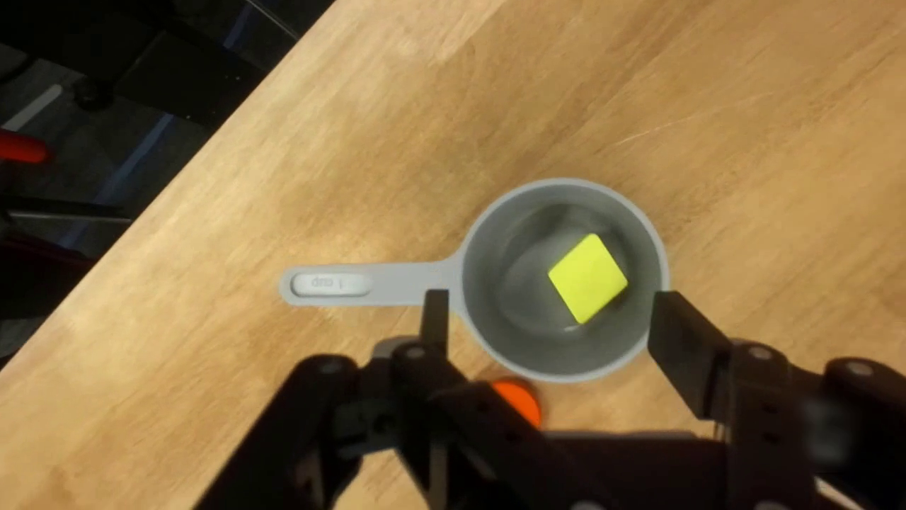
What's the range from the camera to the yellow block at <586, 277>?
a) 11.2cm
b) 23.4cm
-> b)
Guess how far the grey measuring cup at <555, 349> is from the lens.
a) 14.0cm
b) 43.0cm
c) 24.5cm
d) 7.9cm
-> c)
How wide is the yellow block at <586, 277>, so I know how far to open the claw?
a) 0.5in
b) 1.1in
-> b)
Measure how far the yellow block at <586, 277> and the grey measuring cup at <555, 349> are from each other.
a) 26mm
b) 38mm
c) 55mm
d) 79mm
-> b)
